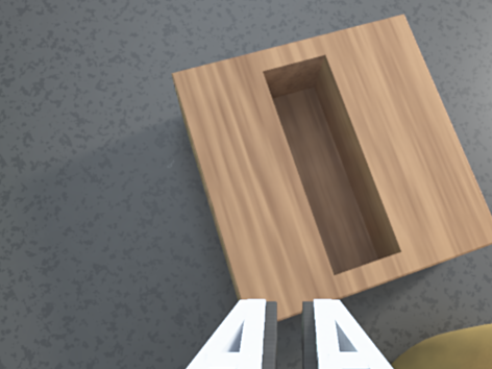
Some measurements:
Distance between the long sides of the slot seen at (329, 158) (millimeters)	21 mm
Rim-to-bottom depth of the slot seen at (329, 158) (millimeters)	26 mm
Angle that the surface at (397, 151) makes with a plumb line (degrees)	90 degrees
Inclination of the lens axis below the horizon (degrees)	76 degrees
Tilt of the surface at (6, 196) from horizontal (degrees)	0 degrees
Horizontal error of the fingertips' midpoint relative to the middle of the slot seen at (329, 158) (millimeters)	49 mm
